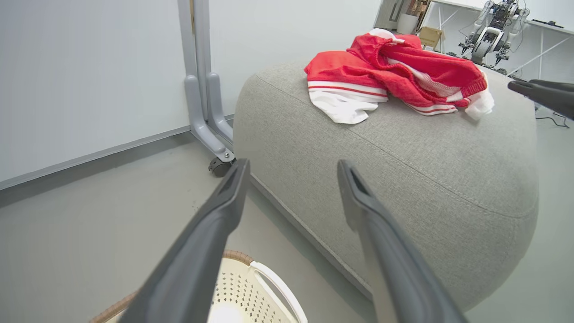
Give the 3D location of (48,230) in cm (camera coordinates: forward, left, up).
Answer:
(43.9, 51.2, -16.3)

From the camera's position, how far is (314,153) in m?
0.350

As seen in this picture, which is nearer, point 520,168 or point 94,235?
point 520,168

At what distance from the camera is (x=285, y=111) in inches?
15.28

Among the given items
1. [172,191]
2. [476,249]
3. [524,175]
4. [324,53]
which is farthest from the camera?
[172,191]

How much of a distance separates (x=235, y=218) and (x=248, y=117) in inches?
15.52

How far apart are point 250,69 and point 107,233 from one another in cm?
60.3

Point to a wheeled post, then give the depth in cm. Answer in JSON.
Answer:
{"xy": [199, 89], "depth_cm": 64.4}

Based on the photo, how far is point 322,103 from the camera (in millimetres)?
353

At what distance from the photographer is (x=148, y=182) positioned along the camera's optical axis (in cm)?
58.4

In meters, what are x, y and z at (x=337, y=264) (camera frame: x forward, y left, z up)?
(0.402, -0.094, -0.203)

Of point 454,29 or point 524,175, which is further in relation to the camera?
point 454,29

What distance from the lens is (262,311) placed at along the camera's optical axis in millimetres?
337

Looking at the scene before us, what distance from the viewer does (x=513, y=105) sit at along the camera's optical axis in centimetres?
46.6

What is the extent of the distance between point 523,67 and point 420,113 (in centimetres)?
336.1

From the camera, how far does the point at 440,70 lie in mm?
309

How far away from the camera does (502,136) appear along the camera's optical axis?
0.332 metres

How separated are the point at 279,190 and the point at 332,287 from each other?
235mm
